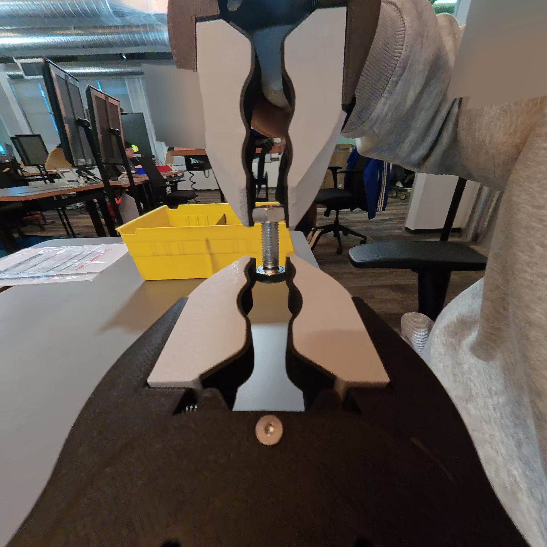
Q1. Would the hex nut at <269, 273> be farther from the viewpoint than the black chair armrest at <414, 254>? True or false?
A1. false

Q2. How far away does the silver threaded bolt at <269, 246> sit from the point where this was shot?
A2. 12.4 cm

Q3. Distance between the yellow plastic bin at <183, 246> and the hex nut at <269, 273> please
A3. 30.8 cm

